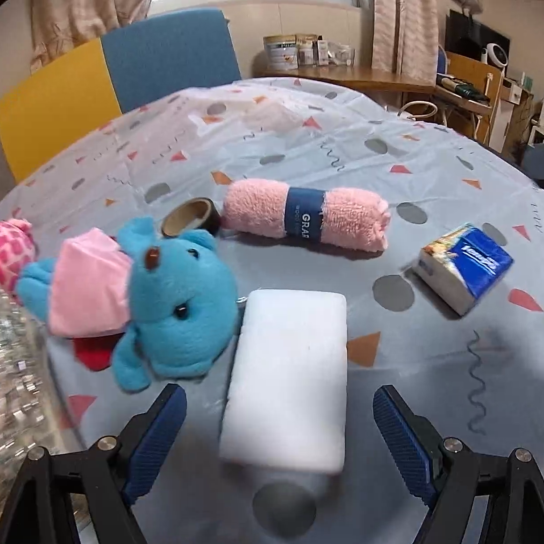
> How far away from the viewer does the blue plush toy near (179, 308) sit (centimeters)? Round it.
12 centimeters
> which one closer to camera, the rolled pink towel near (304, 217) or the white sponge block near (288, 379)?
the white sponge block
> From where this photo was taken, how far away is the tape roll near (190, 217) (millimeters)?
212 millimeters
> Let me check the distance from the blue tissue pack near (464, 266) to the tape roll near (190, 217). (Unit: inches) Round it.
8 inches
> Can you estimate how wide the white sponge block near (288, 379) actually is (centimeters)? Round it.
6 centimeters
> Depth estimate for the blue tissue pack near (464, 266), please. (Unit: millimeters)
145 millimeters
